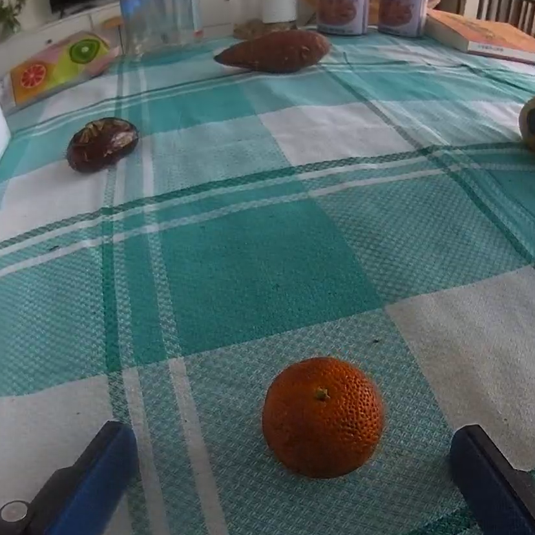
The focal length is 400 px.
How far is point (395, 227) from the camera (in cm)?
17.0
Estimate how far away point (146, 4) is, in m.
0.31
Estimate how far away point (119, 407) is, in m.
0.12
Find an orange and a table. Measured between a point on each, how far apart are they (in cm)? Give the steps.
Orange: at (324, 417), depth ≈ 9.3 cm
Table: at (269, 251), depth ≈ 16.1 cm
Offset across the image ≈ 5.4 cm
Depth offset = 16.1 − 9.3 = 6.8 cm
Straight-line distance = √(offset across the image² + depth offset²) = √(5.4² + 6.8²) = 8.7 cm
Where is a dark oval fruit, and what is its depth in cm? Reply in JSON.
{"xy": [101, 145], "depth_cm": 20.0}
